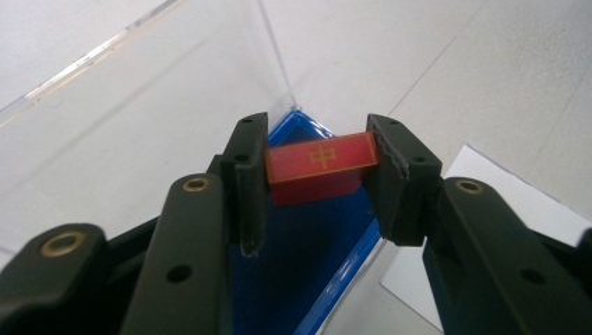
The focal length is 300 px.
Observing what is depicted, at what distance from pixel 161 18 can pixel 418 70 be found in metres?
0.197

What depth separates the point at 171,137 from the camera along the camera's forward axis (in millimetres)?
191

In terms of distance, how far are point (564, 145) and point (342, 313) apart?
0.607 ft

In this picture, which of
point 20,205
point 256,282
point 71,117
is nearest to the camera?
point 256,282

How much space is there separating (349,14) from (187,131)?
159 millimetres

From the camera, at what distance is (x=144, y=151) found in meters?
0.186

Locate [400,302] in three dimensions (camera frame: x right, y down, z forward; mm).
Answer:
(54, 70, 156)

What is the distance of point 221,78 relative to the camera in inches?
8.31

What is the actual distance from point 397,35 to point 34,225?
270 mm

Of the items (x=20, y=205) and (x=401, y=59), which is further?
(x=401, y=59)

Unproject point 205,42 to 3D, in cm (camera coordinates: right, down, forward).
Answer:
(-6.7, -9.3, 22.4)

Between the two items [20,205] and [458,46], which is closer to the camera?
[20,205]

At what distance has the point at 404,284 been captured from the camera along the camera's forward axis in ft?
0.523

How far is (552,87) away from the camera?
0.221m

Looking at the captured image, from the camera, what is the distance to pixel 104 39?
0.225 m

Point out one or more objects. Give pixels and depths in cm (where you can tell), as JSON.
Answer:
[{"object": "red block", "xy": [321, 161]}, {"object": "clear lid", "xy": [138, 105]}, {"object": "blue tray", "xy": [335, 278], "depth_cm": 14.6}]

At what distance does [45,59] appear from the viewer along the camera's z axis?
21.4 centimetres

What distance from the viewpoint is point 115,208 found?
171mm
